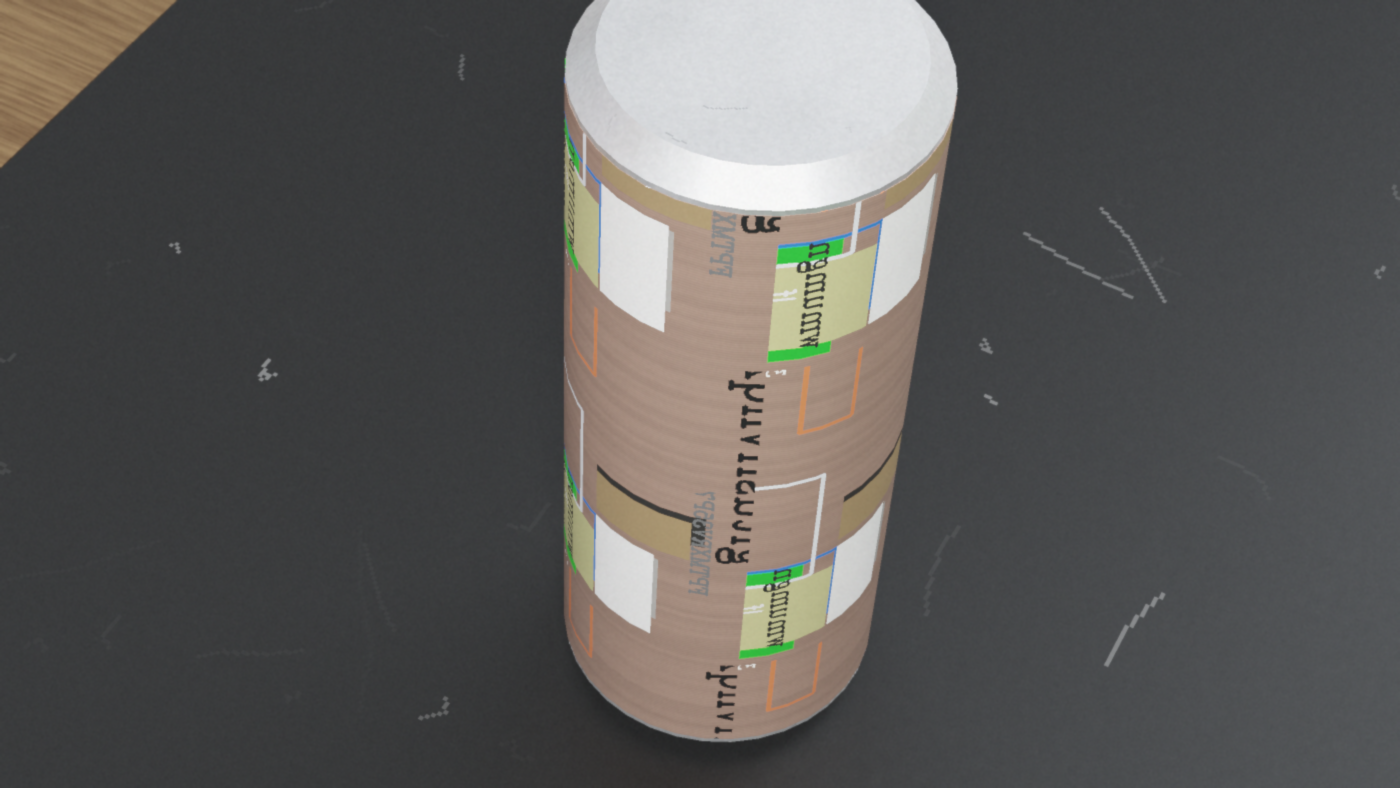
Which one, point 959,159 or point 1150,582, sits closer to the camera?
point 1150,582

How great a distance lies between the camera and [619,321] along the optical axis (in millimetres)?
346

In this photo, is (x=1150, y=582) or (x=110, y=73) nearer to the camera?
(x=1150, y=582)

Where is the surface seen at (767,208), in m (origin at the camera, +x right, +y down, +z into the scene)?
(0.009, -0.024, 0.320)

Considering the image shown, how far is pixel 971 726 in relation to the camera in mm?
424

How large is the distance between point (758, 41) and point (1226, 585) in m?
0.163

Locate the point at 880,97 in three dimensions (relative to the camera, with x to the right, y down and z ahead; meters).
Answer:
(0.024, -0.039, 0.328)

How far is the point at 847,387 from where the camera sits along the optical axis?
352 mm

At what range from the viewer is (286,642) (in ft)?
1.409

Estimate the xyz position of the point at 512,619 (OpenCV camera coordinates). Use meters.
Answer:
(-0.033, 0.039, 0.435)

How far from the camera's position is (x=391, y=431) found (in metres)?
0.461

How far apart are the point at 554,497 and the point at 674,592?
0.235 ft

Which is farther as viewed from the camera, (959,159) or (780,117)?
(959,159)

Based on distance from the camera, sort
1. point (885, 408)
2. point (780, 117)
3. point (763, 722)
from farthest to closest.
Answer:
point (763, 722) → point (885, 408) → point (780, 117)

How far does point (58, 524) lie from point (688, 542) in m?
0.132

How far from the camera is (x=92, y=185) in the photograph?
499mm

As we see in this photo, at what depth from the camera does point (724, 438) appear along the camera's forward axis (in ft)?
1.164

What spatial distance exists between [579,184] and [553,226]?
0.160 m

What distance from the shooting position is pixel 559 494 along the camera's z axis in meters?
0.453

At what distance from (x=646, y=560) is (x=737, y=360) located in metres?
0.053

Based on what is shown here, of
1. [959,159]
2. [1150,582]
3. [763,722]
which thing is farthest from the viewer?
[959,159]

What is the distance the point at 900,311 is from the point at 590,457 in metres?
0.056

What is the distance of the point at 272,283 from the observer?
483 millimetres
